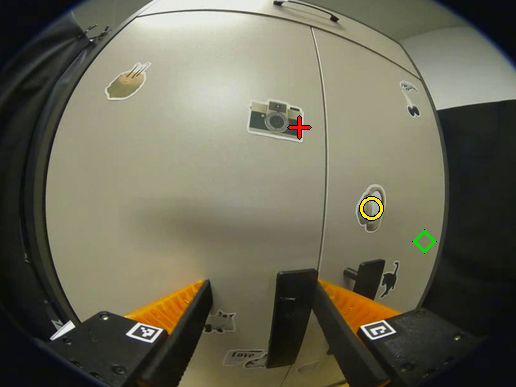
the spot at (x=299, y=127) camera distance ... 15.4 centimeters
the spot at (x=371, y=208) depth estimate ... 16.7 centimeters
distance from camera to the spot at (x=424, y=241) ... 19.0 centimeters
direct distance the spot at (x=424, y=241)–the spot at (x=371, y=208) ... 12.9 centimeters
